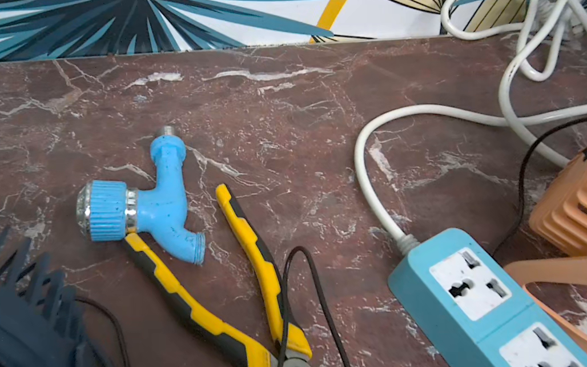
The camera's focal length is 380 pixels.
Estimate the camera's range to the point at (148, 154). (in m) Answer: Around 0.299 m
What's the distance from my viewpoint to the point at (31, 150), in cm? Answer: Around 27.9 cm
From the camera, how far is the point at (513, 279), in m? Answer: Around 0.253 m
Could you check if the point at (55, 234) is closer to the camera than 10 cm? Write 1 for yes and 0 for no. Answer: 0
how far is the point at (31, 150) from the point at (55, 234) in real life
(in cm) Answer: Around 8.4 cm
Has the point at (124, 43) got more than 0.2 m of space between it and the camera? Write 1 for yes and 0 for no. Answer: 1
